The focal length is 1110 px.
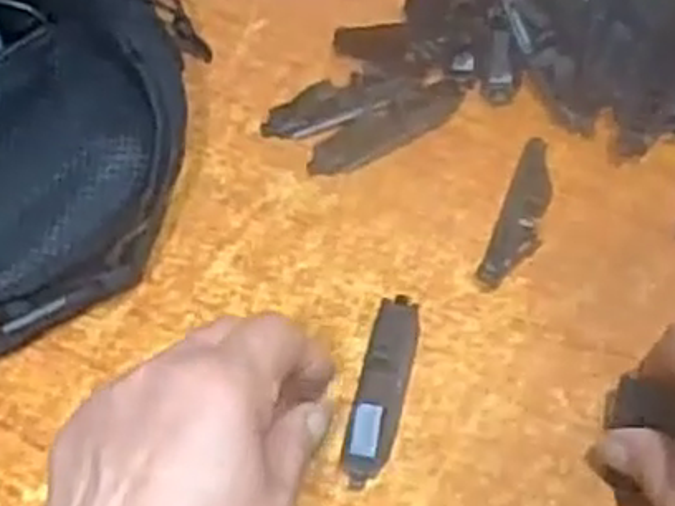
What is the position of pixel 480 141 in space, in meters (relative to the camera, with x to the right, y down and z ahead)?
(0.068, -0.053, 0.525)

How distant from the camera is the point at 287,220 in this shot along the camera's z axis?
50.8 centimetres

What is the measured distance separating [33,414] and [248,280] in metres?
0.102

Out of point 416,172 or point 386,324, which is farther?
point 416,172

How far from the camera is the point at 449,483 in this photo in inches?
16.90

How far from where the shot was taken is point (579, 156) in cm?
51.5

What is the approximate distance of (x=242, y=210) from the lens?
1.684 ft

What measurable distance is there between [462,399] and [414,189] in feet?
0.364

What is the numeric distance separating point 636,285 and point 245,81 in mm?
219

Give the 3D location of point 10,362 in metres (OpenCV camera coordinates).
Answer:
(-0.133, 0.045, 0.473)

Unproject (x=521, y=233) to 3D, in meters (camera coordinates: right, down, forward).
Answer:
(0.081, -0.008, 0.481)

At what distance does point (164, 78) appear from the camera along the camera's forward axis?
50.4cm

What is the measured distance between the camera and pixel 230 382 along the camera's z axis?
363 millimetres

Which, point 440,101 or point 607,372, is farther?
point 440,101

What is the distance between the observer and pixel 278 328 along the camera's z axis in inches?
15.43

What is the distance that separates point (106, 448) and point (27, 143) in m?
0.167

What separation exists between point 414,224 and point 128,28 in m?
0.157

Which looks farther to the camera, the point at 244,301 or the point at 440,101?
the point at 440,101

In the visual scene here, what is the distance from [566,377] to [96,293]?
0.199 m

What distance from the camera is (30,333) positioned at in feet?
1.558

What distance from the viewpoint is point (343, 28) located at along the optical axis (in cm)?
56.7
